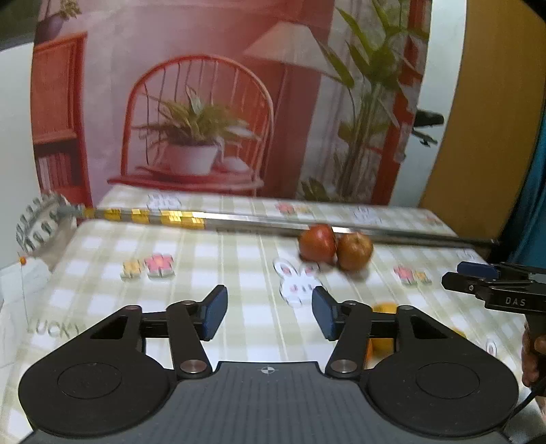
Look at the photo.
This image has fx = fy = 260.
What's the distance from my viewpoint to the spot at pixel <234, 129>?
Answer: The camera sees the spot at pixel <234, 129> at a depth of 64.4 cm.
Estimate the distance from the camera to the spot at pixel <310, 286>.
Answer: Measured from the camera, the spot at pixel <310, 286> is 34.7 cm away.
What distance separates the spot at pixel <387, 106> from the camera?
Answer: The distance between the lens and the spot at pixel <387, 106> is 67.9 cm.
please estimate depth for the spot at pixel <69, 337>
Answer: The distance between the lens and the spot at pixel <69, 337> is 19.7 cm.
